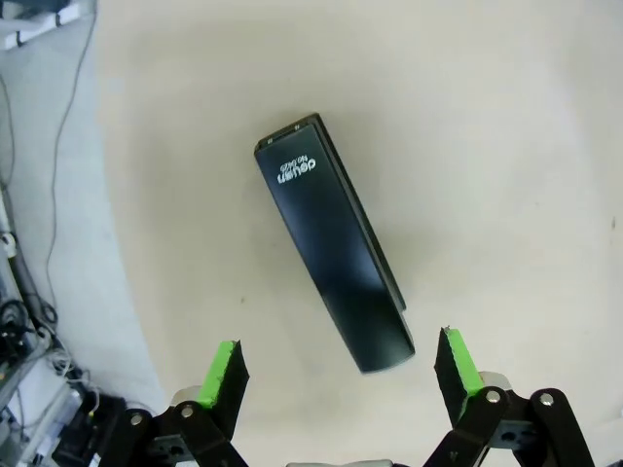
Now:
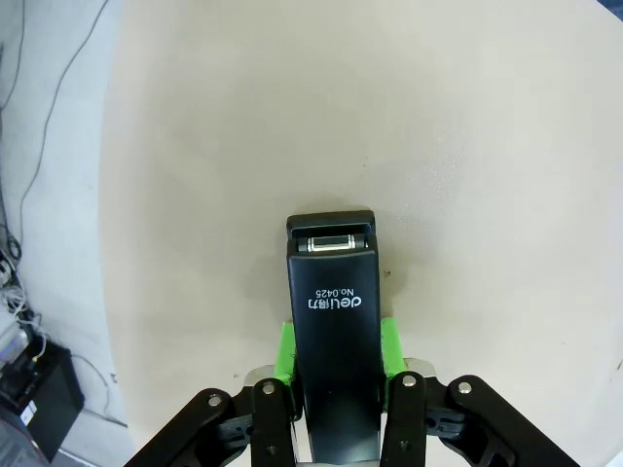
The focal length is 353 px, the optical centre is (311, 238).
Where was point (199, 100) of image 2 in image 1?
[173, 74]
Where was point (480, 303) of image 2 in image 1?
[439, 173]
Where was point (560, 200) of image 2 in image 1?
[475, 68]
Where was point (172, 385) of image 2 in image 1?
[203, 332]
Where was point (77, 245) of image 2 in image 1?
[109, 294]
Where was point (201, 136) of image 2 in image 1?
[180, 98]
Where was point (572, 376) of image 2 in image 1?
[569, 239]
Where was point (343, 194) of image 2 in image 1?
[292, 108]
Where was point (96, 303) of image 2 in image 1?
[140, 345]
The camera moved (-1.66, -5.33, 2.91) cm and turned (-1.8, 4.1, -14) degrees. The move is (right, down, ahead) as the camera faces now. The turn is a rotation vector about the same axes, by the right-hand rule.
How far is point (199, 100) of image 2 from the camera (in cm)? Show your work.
Match in image 1: (173, 74)
Lens distortion: too large to triangulate
Depth by eye: about 12.2 cm
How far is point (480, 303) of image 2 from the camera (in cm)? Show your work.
Match in image 1: (439, 173)
Lens distortion: too large to triangulate
Depth by eye: about 14.9 cm
